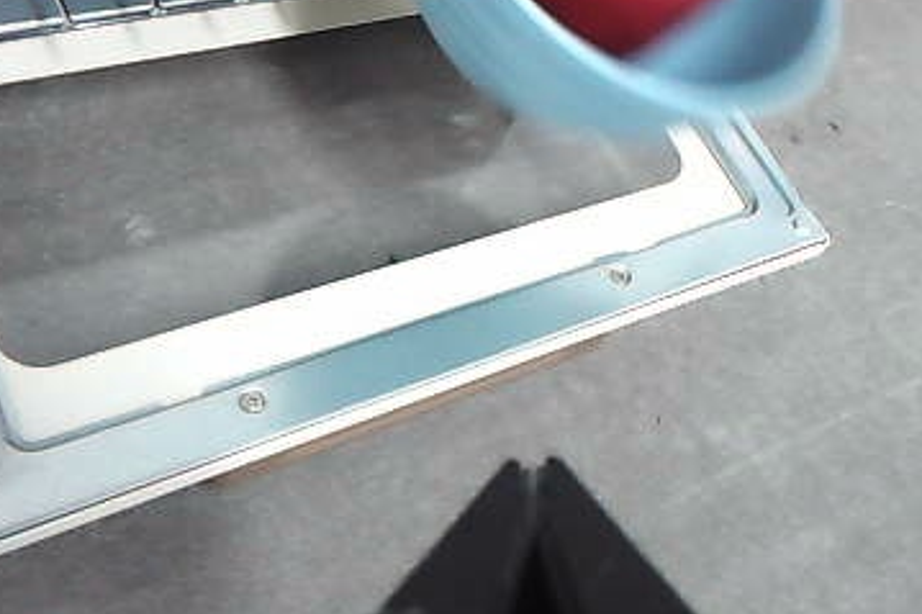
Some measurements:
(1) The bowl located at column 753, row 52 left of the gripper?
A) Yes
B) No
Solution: B
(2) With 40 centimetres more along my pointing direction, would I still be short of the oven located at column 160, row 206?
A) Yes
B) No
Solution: B
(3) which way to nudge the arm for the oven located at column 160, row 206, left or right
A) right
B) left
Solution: B
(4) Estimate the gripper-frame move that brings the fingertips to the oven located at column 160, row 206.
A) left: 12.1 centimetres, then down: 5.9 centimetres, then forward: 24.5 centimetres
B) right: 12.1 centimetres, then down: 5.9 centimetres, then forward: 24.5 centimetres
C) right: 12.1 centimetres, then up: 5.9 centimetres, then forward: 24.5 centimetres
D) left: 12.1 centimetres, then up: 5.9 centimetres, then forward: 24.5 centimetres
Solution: A
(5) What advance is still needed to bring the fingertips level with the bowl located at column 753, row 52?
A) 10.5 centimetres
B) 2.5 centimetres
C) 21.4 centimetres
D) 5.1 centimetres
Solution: C
